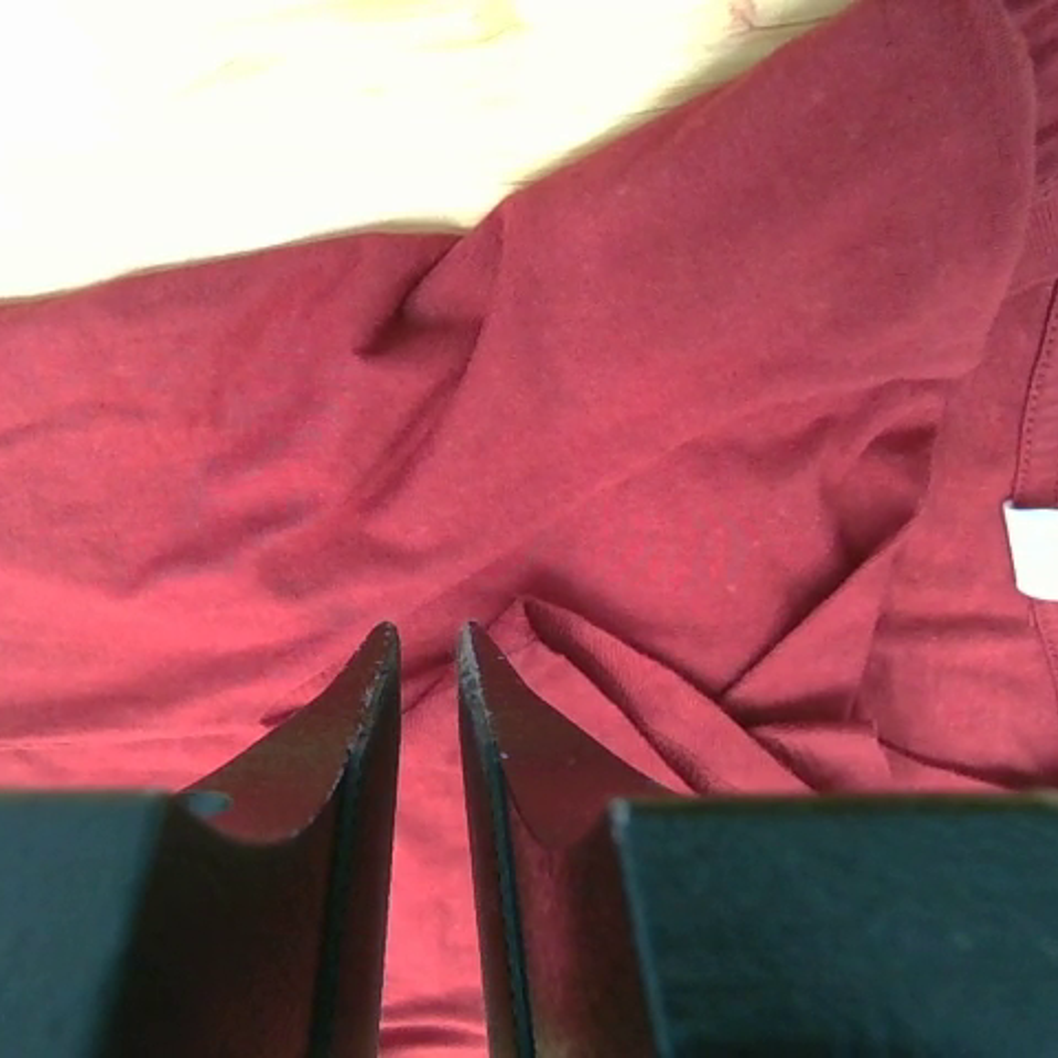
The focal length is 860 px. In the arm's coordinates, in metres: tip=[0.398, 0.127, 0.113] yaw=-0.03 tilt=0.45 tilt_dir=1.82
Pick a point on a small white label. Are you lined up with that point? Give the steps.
Small white label: pixel (1050, 545)
Spot straight below the gripper: (470, 484)
Error right in the image ≈ 0.145 m
Error up in the image ≈ -0.013 m
Image right, in the arm's axes = (cos(yaw), sin(yaw)) = (cos(-0.03), sin(-0.03)) = (1.000, -0.030)
Image up, in the arm's axes = (-sin(yaw), cos(yaw)) = (0.030, 1.000)
Move = error right * image right + error up * image up = 0.145 * (1.000, -0.030) + (-0.013) * (0.030, 1.000) = (0.145, -0.017) m
New position = tip + move = (0.398, 0.127) + (0.145, -0.017) = (0.543, 0.110) m
Length of the move = sqrt(0.145^2 + (-0.017)^2) = 0.146 m
Lined up (within 0.02 m)? 0.146 >= 0.02, so no
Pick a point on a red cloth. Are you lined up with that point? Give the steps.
Red cloth: pixel (693, 424)
Spot straight below the gripper: (470, 484)
Error right in the image ≈ 0.054 m
Error up in the image ≈ 0.017 m
Image right, in the arm's axes = (cos(yaw), sin(yaw)) = (cos(-0.03), sin(-0.03)) = (1.000, -0.030)
Image up, in the arm's axes = (-sin(yaw), cos(yaw)) = (0.030, 1.000)
Move = error right * image right + error up * image up = 0.054 * (1.000, -0.030) + 0.017 * (0.030, 1.000) = (0.055, 0.015) m
New position = tip + move = (0.398, 0.127) + (0.055, 0.015) = (0.453, 0.142) m
Length of the move = sqrt(0.055^2 + 0.015^2) = 0.057 m
Lined up (within 0.02 m)? 0.057 >= 0.02, so no
